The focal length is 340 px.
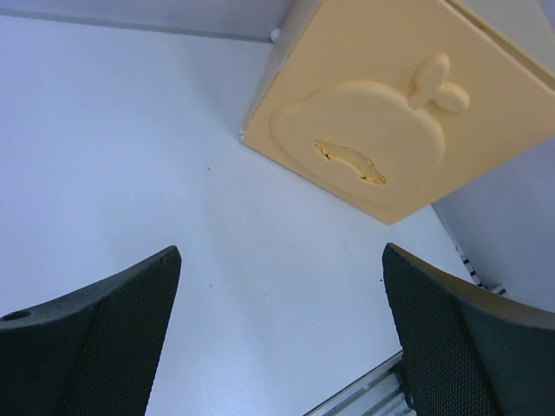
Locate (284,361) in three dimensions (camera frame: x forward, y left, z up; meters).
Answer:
(0.475, -0.002, -0.214)

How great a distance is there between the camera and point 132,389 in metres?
0.102

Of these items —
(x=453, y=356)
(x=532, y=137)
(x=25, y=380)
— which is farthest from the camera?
(x=532, y=137)

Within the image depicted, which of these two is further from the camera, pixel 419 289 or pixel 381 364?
pixel 381 364

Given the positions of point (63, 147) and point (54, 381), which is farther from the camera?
point (63, 147)

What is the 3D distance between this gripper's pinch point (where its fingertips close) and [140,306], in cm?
6.2

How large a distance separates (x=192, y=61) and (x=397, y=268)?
2.092ft

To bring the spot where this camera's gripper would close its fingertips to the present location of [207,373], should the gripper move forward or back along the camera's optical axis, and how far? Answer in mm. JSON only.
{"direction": "forward", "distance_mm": 277}

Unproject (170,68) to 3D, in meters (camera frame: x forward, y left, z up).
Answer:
(0.614, 0.203, 0.256)

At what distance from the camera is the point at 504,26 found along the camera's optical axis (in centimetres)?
40.8

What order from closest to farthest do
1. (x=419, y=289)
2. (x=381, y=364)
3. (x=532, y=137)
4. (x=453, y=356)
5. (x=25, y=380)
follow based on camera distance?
(x=25, y=380)
(x=453, y=356)
(x=419, y=289)
(x=532, y=137)
(x=381, y=364)

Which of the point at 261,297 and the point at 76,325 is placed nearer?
the point at 76,325

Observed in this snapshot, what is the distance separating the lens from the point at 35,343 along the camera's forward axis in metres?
0.063

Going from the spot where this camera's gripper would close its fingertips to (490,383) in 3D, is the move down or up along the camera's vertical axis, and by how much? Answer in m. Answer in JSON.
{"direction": "down", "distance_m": 0.018}

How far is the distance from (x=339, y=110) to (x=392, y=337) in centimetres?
38.5

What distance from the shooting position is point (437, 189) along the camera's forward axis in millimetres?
573

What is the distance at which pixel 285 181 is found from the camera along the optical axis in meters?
0.620

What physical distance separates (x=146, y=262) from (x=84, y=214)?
15.15 inches

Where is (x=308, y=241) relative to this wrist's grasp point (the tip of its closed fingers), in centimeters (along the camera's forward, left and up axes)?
(43.5, -4.6, -3.6)

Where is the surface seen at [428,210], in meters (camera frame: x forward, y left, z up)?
(0.775, -0.335, -0.002)

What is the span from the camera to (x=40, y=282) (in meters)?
0.389

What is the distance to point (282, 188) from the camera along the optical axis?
0.609m

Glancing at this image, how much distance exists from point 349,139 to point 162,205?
29.7 centimetres

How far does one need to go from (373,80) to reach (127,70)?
1.340ft

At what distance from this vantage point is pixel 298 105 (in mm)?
497

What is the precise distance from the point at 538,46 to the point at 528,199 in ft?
1.184

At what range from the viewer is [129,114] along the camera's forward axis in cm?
53.6
